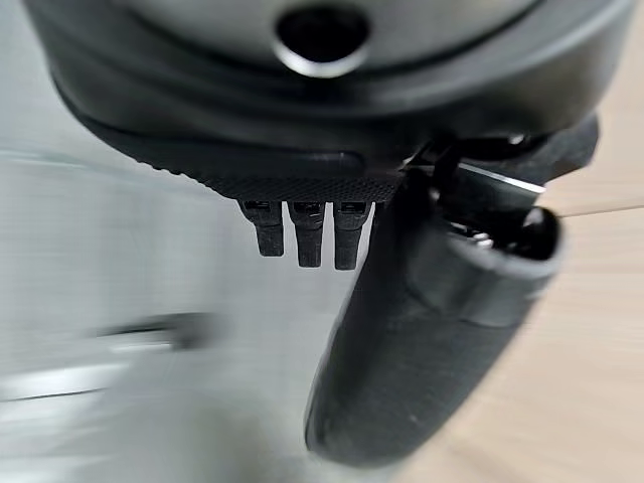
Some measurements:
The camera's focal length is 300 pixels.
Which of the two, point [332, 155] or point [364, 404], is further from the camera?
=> point [364, 404]
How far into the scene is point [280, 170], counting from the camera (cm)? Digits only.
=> 6.5
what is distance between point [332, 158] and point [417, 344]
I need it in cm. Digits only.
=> 5.4
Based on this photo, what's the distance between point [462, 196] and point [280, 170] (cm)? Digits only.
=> 4.1
